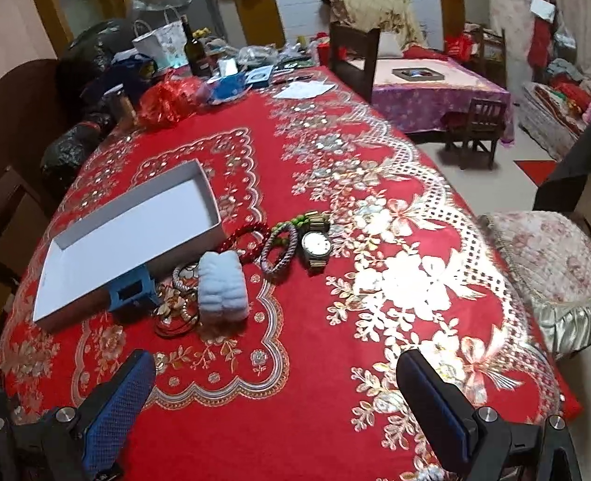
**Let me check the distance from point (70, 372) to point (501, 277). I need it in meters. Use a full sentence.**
The distance from point (70, 372) to point (501, 277) is 0.548 metres.

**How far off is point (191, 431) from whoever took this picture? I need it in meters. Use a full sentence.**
The camera is separated from point (191, 431) by 0.212 metres.

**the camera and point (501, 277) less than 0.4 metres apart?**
yep

